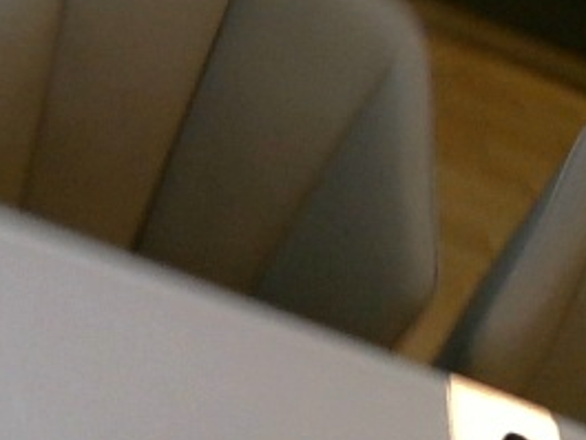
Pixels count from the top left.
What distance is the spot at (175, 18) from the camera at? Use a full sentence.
The camera sees the spot at (175, 18) at a depth of 29.2 inches.
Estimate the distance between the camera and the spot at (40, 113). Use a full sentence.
From the lens, the spot at (40, 113) is about 29.3 inches away.
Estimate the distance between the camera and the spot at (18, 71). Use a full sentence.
From the lens, the spot at (18, 71) is about 27.7 inches away.
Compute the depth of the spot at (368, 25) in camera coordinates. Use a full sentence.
The spot at (368, 25) has a depth from the camera of 30.5 inches.
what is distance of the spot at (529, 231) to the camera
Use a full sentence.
The z-distance from the camera to the spot at (529, 231) is 32.5 inches.
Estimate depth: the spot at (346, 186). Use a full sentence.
Measured from the camera, the spot at (346, 186) is 30.5 inches away.
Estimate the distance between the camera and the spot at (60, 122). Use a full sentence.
The estimated depth of the spot at (60, 122) from the camera is 29.5 inches.
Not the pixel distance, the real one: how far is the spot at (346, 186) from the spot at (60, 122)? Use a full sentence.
The vector from the spot at (346, 186) to the spot at (60, 122) has a length of 9.9 inches.
